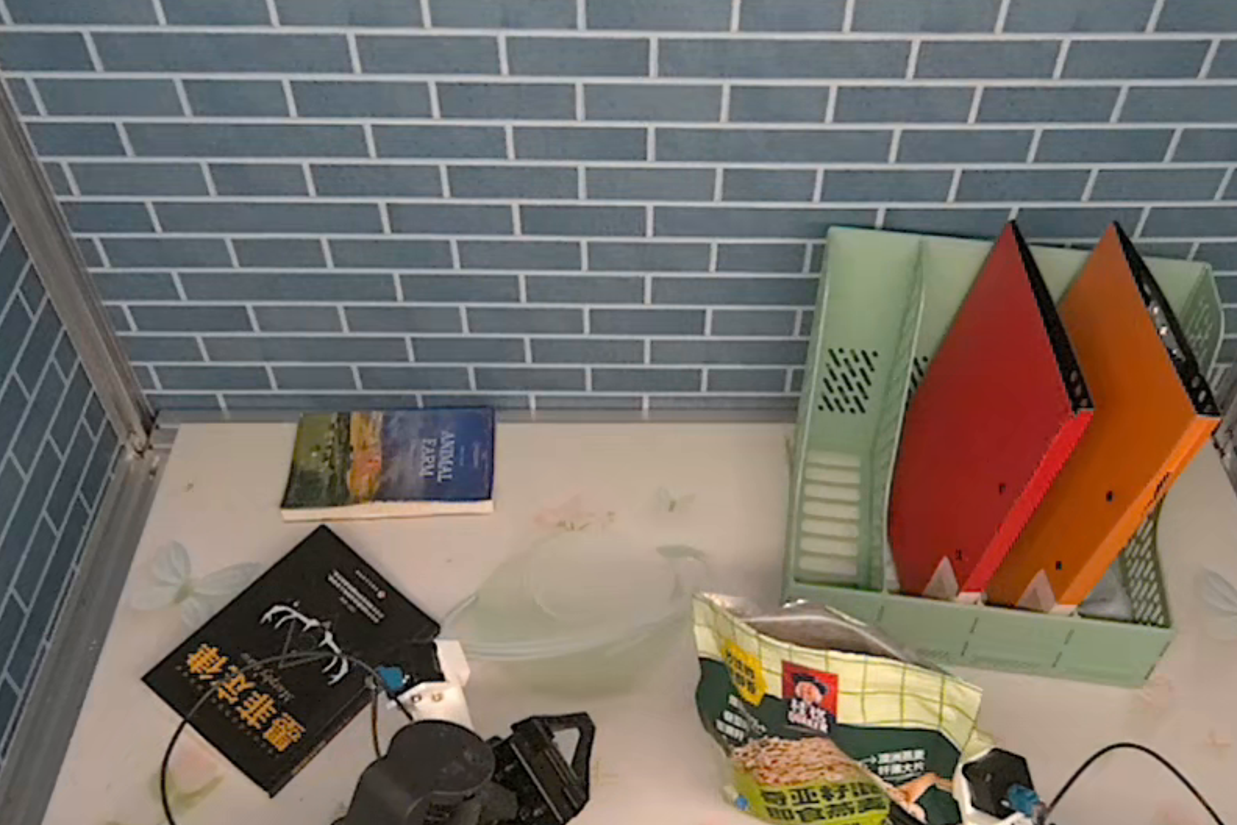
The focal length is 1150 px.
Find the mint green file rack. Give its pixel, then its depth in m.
(881, 294), 1.041 m
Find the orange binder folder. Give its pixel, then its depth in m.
(1137, 374), 0.878 m
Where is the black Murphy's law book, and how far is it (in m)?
(274, 675), 0.987 m
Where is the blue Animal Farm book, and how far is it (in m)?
(342, 461), 1.180 m
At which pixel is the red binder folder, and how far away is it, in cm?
(1008, 380), 82.9 cm
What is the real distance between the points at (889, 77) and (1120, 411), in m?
0.339
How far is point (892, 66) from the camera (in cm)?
96.2
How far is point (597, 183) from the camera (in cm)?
104.9
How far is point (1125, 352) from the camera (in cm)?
88.7
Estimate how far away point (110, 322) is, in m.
1.160
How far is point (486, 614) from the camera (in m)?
1.084
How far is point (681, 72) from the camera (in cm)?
96.7
